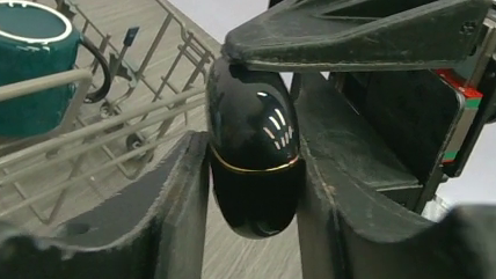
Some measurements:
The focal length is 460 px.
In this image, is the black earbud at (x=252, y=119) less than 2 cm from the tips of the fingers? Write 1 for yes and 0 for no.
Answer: 0
